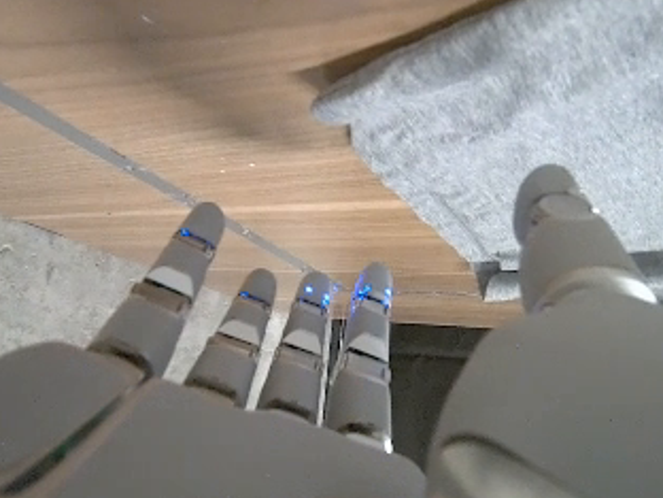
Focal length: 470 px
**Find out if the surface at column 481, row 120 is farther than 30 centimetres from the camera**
no

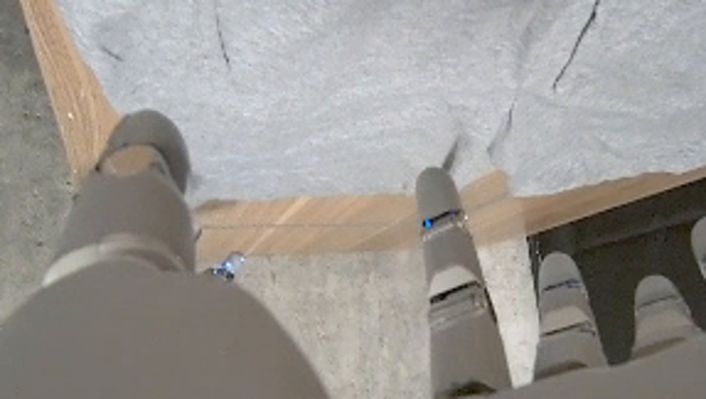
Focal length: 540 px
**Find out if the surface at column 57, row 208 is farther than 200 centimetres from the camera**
no

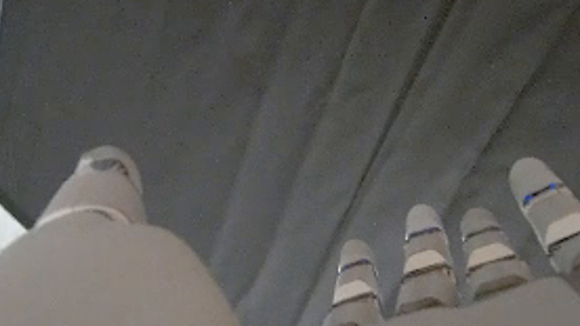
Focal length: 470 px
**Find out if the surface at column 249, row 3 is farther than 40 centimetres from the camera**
yes

